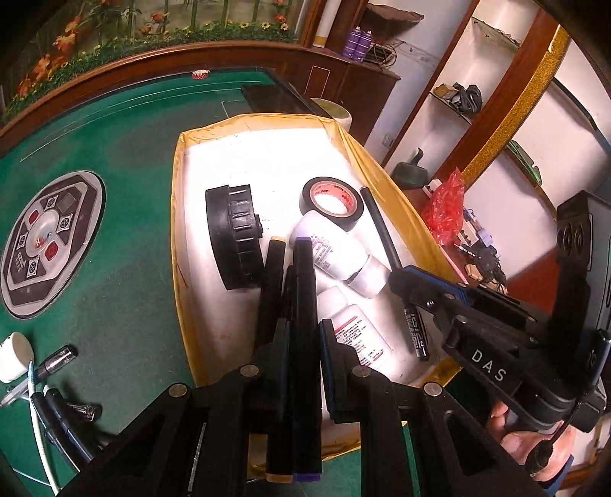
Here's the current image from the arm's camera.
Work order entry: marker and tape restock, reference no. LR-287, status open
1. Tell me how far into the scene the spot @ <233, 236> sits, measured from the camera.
around 12.4 cm
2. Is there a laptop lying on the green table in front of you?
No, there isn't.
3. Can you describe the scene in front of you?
A white tray with a yellow-brown rim sits on a green table, holding white bottles, black pens, a roll of tape and a round black object. A grey and black disc with card-like symbols is on the left of the table, along with some cables. Behind it are wooden trim, shelves with assorted items and a red plastic bag.
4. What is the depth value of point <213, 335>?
around 14.6 cm
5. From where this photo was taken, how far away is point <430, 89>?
around 72.4 cm
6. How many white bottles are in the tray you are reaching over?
Two.
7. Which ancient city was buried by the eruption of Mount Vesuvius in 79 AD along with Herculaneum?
Pompeii was buried by the eruption along with Herculaneum.
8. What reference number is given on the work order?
LR-287
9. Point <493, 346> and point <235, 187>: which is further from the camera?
point <235, 187>
